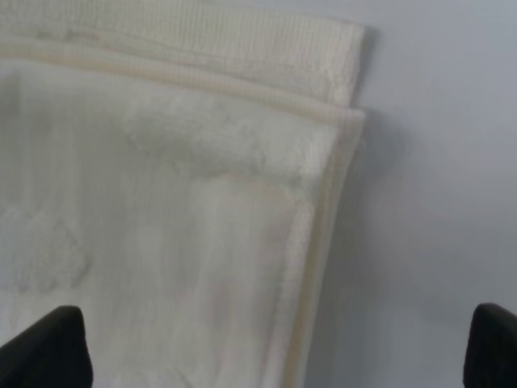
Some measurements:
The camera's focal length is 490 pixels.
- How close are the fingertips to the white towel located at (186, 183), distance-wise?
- 53 millimetres
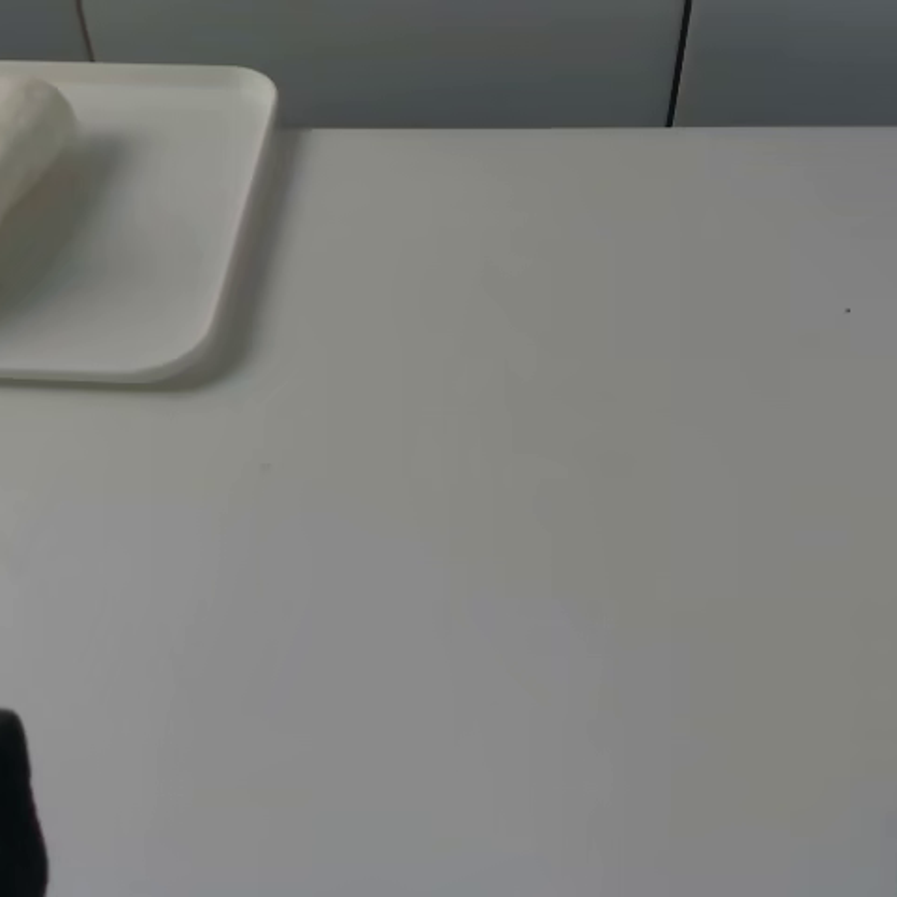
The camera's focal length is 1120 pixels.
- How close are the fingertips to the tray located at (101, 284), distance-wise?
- 449 millimetres
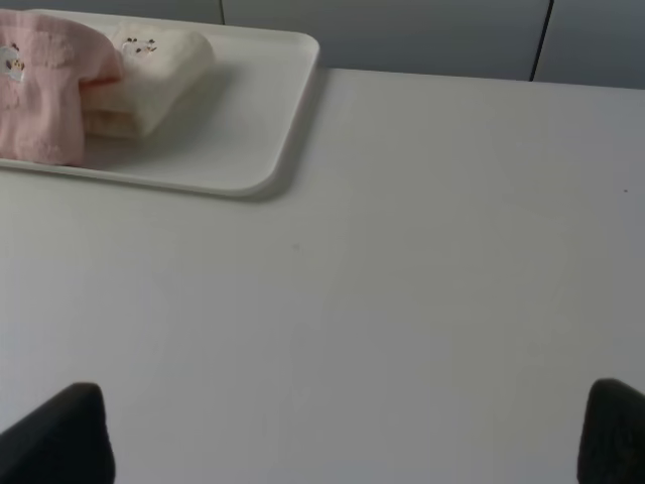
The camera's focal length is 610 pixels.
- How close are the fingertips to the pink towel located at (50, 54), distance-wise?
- 440 millimetres
